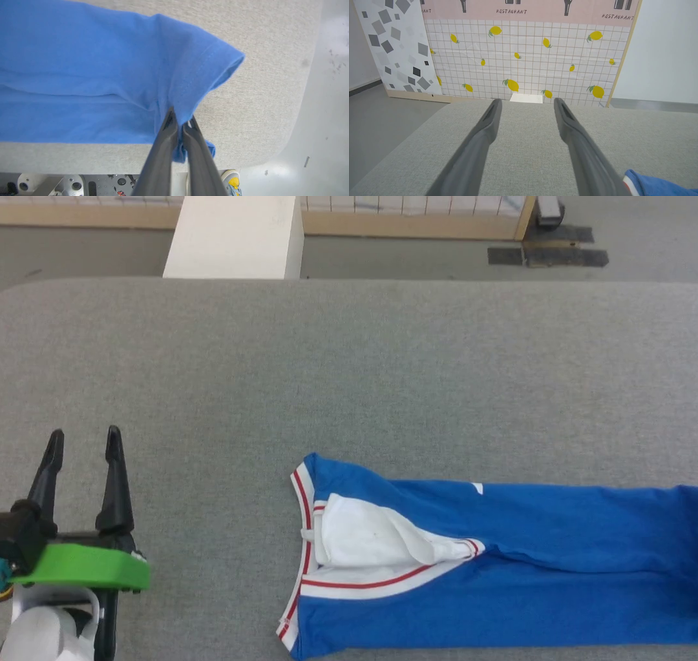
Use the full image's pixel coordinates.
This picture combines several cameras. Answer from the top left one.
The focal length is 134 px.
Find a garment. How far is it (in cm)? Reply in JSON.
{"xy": [82, 68], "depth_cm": 13.2}
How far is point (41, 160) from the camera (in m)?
0.15
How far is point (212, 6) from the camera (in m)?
0.16
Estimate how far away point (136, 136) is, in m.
0.16
